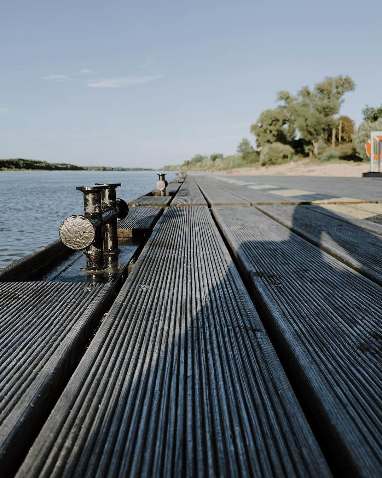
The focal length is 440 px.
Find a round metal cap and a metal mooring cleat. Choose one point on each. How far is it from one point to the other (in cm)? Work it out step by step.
Round metal cap: pixel (77, 232), depth ≈ 73.7 cm
Metal mooring cleat: pixel (96, 225), depth ≈ 76.4 cm
Difference in the image plane ≈ 2.8 cm
Depth difference = 76.4 - 73.7 = 2.7 cm
Distance = sqrt(difference in the image plane^2 + depth difference^2) = sqrt(2.8^2 + 2.7^2) = 3.9 cm
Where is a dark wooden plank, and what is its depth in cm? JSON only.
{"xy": [218, 192], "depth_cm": 220.4}
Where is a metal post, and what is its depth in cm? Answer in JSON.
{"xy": [95, 216], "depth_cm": 77.7}
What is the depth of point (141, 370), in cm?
55.9
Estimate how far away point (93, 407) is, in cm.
52.7
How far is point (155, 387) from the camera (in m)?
0.54
